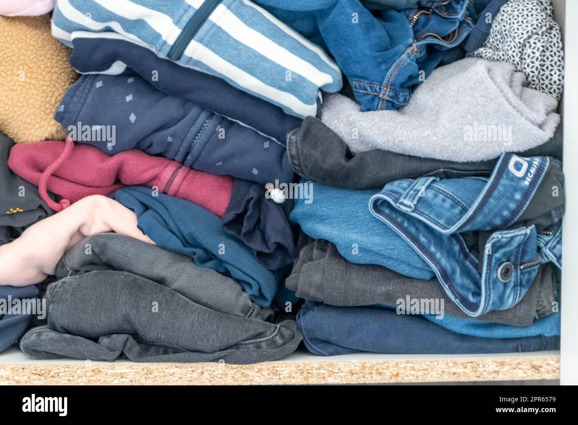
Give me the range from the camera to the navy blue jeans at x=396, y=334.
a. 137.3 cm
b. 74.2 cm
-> b
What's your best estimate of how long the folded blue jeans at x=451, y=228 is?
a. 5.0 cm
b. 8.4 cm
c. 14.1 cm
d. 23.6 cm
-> d
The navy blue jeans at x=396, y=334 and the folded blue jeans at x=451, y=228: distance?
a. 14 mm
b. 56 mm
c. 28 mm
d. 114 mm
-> d
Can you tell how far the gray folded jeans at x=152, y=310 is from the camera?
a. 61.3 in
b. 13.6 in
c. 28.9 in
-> c
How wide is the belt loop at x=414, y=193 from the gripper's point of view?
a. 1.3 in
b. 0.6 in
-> b
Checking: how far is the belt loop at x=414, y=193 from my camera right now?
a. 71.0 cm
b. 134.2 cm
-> a
